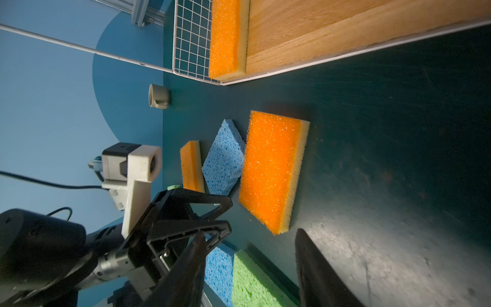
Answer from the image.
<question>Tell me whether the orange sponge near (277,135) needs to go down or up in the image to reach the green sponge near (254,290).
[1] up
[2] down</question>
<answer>[2]</answer>
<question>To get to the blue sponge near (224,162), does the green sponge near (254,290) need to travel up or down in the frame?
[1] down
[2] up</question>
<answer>[2]</answer>
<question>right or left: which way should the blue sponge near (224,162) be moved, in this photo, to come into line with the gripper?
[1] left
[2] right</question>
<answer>[2]</answer>
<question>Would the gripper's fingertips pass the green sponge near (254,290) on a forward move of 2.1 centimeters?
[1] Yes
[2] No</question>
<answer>[2]</answer>
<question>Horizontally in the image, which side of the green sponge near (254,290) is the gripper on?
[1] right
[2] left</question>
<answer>[2]</answer>
